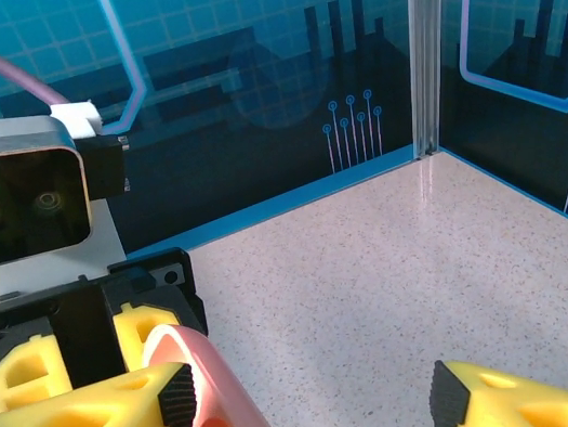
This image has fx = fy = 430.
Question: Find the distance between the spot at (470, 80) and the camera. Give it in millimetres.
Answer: 728 mm from the camera.

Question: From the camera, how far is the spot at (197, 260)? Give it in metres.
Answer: It's 0.692 m away.

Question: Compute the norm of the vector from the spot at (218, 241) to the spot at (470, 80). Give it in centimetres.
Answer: They're about 51.8 cm apart.

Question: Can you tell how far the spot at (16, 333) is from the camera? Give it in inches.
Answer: Looks like 5.8 in.

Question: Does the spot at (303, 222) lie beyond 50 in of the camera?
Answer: no

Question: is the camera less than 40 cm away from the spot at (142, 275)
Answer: yes

